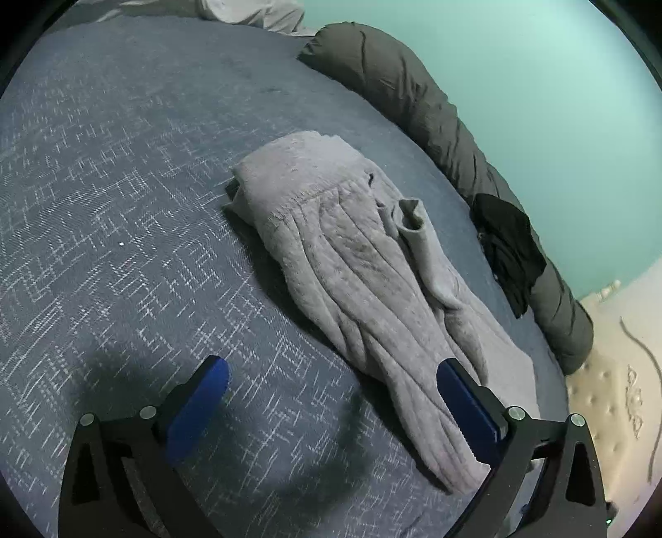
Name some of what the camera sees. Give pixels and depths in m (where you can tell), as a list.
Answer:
- mint-green wall (538, 83)
- rolled dark grey duvet (435, 108): 0.533 m
- bed (103, 174)

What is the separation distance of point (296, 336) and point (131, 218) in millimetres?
113

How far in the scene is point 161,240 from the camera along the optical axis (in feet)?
0.348

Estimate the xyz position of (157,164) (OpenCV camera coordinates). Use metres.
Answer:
(-0.111, -0.072, 0.119)

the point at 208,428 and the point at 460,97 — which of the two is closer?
the point at 208,428

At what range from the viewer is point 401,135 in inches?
21.78

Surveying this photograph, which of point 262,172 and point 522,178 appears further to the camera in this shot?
point 522,178

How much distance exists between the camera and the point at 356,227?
131 millimetres

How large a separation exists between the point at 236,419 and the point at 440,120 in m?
0.764

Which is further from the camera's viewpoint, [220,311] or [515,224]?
[515,224]

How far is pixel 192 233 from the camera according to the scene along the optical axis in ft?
0.395

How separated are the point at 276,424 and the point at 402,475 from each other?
110 mm

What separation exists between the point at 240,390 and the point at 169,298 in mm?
55

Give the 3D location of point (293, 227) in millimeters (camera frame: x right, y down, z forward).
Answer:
(-18, -23, 114)

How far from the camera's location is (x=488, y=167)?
26.90 inches

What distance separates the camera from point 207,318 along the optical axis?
10.9 centimetres

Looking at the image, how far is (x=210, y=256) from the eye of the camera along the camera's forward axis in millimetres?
123

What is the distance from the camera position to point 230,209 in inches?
5.62
